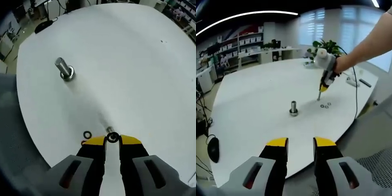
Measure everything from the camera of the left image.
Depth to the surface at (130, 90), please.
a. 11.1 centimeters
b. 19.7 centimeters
b

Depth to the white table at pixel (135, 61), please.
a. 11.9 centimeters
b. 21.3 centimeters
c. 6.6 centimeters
b

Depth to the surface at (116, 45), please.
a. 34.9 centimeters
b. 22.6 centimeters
b

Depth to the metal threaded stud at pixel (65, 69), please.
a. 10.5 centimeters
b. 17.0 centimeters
b

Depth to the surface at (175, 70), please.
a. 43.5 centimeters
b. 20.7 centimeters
b

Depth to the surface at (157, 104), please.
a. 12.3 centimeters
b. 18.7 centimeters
b

